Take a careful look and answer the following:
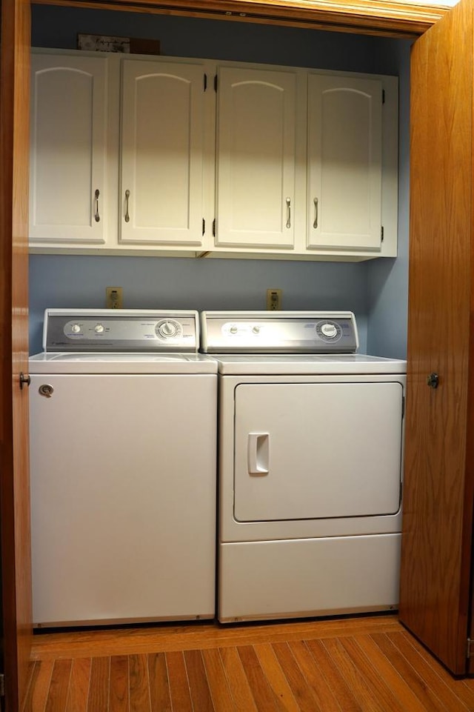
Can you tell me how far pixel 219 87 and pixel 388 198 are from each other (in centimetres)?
86

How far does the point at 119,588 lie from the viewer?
7.27 feet

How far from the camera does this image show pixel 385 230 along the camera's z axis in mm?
2732

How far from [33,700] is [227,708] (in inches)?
22.3

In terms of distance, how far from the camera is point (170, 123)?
250 cm

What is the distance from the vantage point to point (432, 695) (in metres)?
1.86

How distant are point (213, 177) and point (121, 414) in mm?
1054

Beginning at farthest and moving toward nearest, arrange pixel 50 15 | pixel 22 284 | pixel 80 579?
pixel 50 15 > pixel 80 579 > pixel 22 284

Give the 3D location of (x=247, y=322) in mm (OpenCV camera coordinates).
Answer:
(48, -149, 2793)

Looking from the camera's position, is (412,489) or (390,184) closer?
(412,489)

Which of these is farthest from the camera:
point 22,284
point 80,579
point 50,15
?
point 50,15

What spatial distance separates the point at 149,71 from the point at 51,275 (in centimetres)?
95

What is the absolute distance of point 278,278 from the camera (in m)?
2.97

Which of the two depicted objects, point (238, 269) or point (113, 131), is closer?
point (113, 131)

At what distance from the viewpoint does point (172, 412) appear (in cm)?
222

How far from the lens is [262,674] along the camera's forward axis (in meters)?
1.96

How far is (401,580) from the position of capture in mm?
2344

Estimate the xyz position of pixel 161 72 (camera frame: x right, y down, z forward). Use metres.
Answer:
(-0.30, -1.13, 2.49)

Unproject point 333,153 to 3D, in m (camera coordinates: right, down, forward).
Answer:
(0.41, -0.86, 2.65)

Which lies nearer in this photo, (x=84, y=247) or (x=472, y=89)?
(x=472, y=89)

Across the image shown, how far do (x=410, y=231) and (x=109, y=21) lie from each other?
1.59 meters

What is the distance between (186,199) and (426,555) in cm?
162

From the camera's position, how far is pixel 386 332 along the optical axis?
2.88 meters
